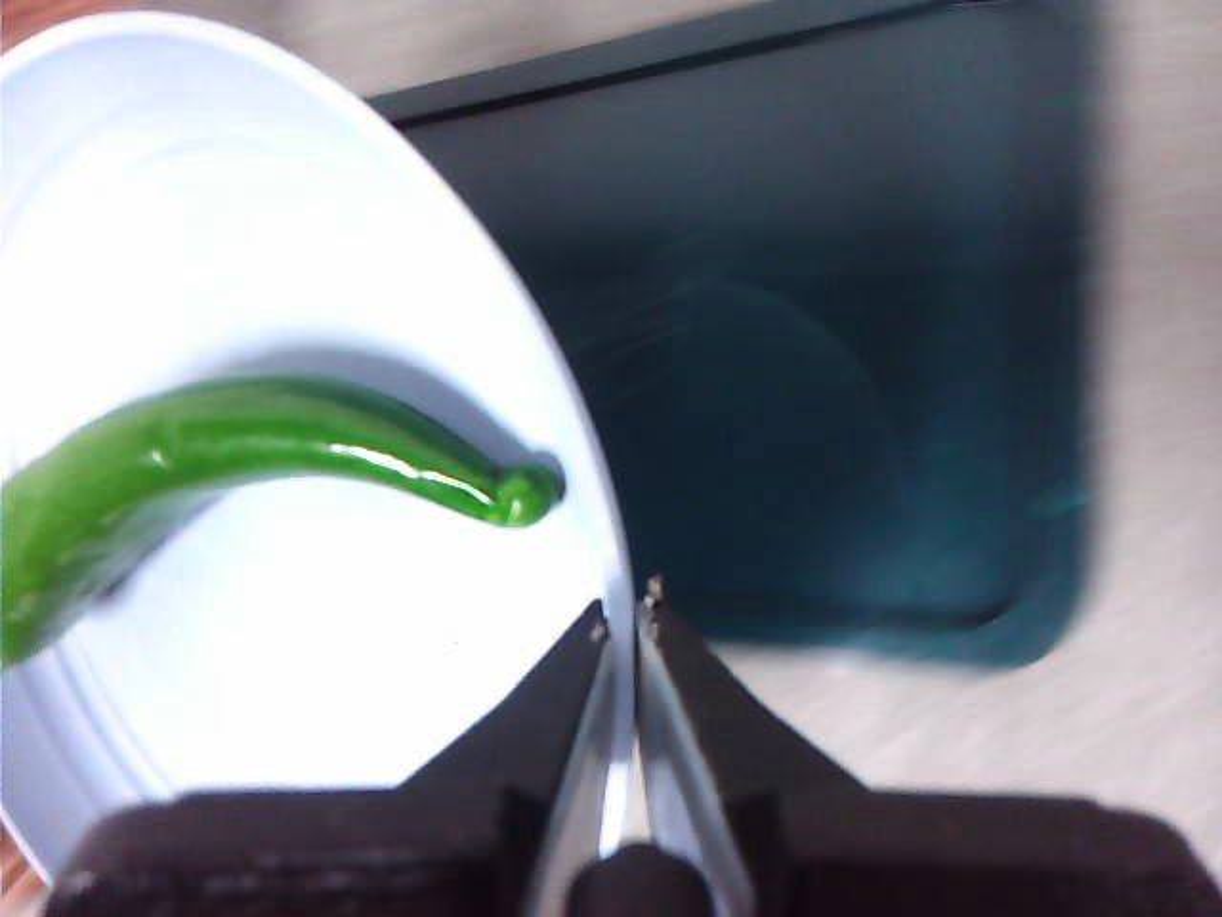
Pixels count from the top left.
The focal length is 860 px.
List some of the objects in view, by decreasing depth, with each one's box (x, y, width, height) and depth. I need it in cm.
dark teal tray: [376, 0, 720, 663], 21.5 cm
green chili pepper: [0, 376, 559, 289], 16.3 cm

